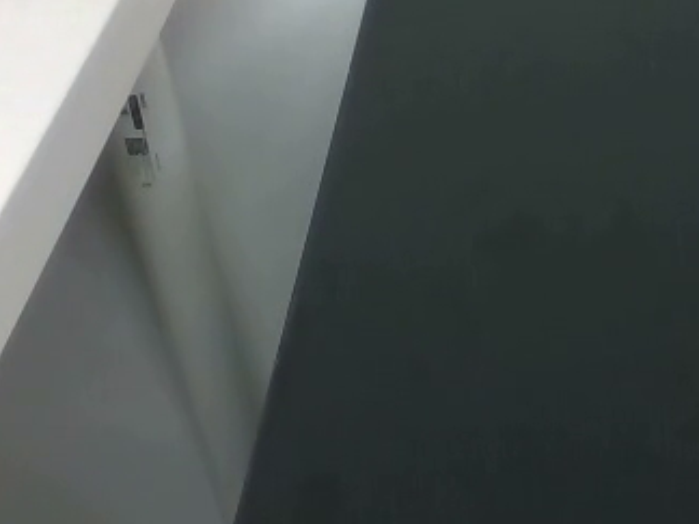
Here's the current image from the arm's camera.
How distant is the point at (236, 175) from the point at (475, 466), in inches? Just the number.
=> 15.1
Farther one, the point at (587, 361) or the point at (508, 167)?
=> point at (508, 167)
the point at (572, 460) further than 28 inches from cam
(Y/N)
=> N
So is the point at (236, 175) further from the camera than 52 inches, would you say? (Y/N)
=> N
